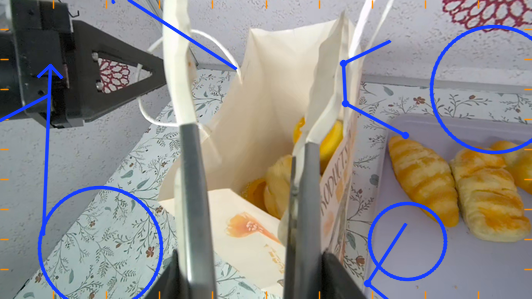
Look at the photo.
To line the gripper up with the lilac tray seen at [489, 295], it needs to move 26.7 cm to the right.
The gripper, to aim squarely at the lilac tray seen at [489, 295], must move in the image down.
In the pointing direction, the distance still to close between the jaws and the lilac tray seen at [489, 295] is 11.4 cm.
